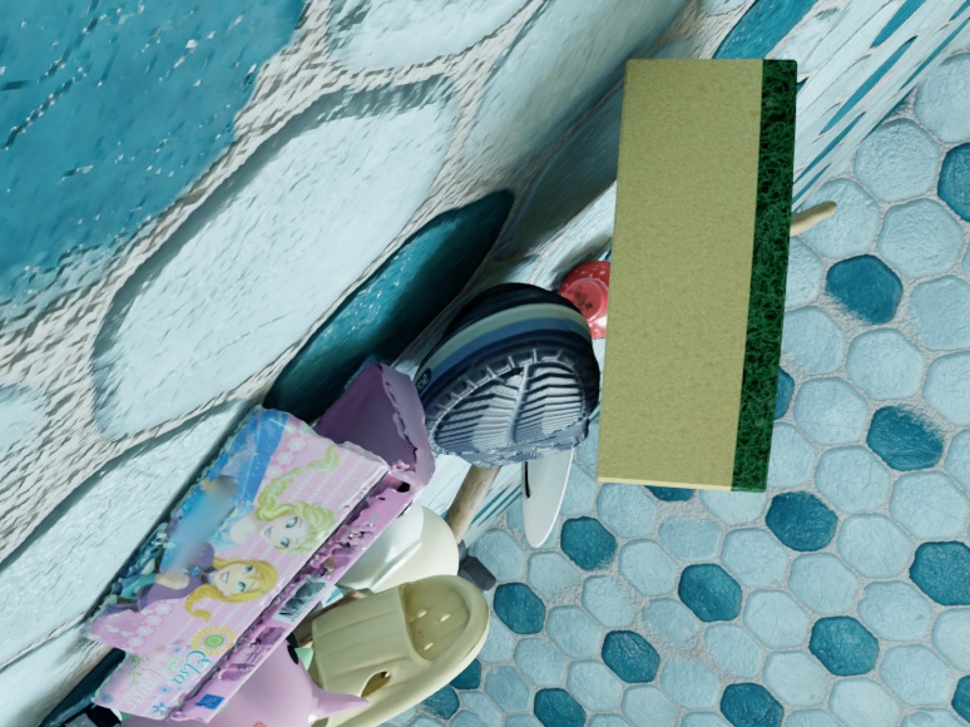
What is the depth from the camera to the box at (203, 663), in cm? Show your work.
Opposite edges: (407, 375), (105, 705)
Actual size across the line of sight ≈ 23.5 cm
Size in pixels = √((407 - 105)² + (705 - 375)²) = 447 px
Focal length ≈ 1150 px
Distance from the camera = focal length × actual size / size in pixels = 1150 × 23.5 / 447 = 60.5 cm
